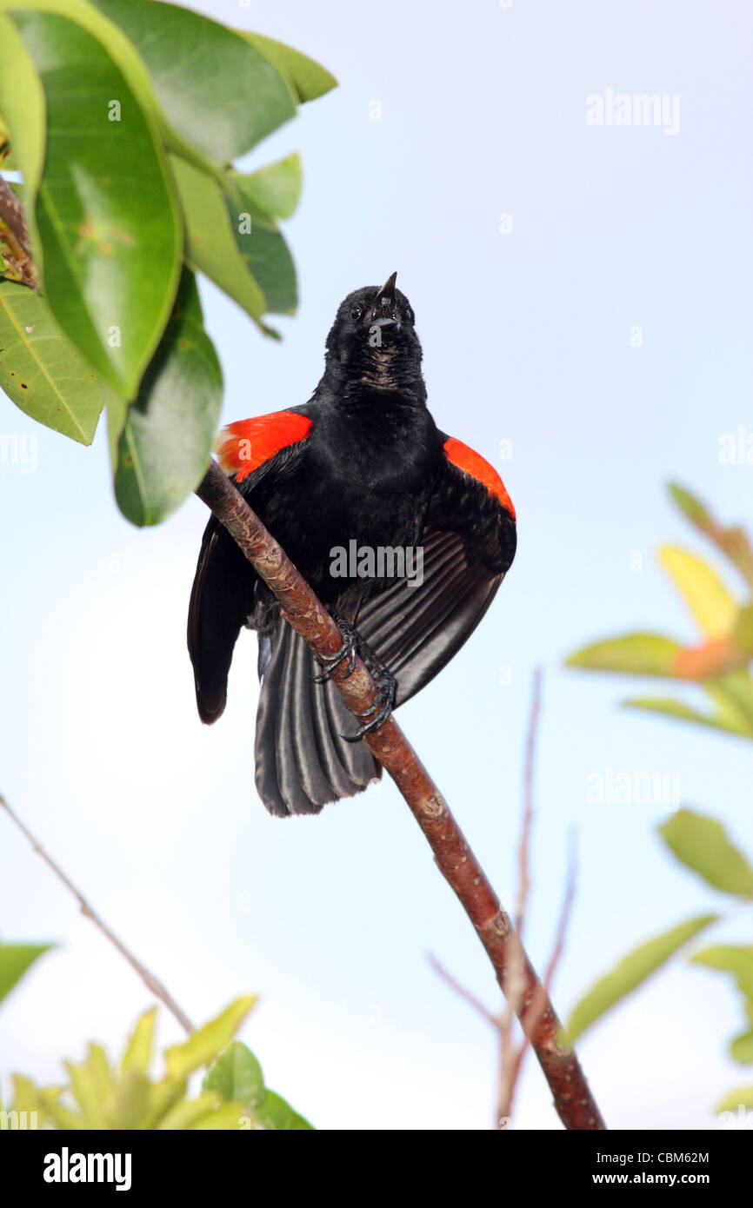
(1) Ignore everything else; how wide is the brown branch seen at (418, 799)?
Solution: 0.013 m.
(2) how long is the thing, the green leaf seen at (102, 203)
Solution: 0.107 m.
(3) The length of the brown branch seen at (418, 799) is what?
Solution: 0.303 m.
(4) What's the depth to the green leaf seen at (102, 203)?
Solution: 0.463 m.
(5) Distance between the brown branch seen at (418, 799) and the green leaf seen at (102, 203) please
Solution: 0.321 m.
